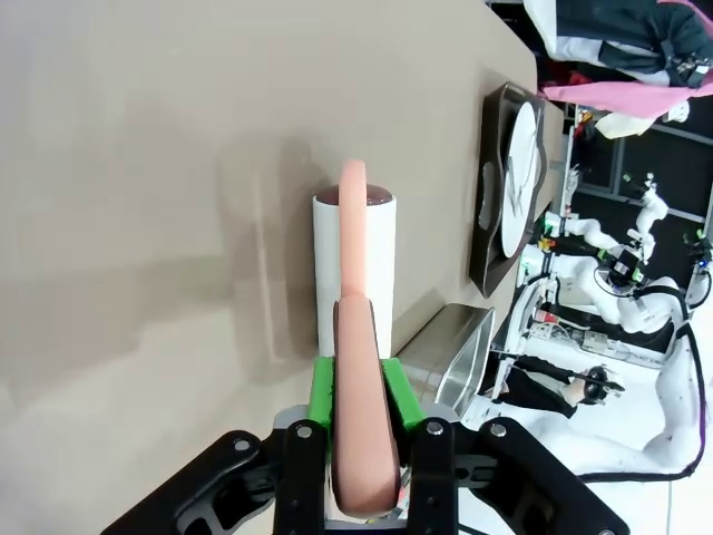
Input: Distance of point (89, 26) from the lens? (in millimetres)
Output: 96 mm
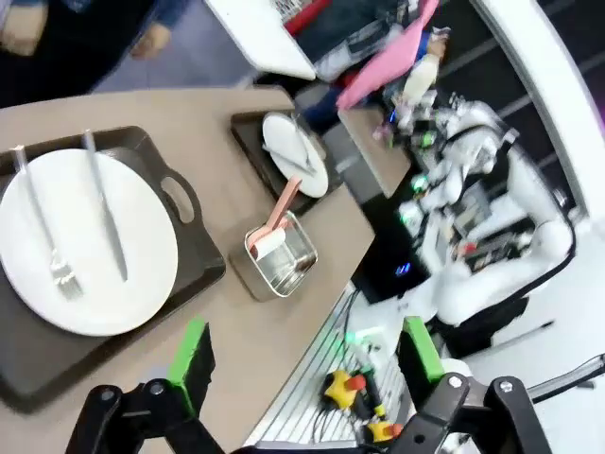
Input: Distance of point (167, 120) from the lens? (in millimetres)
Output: 605 mm
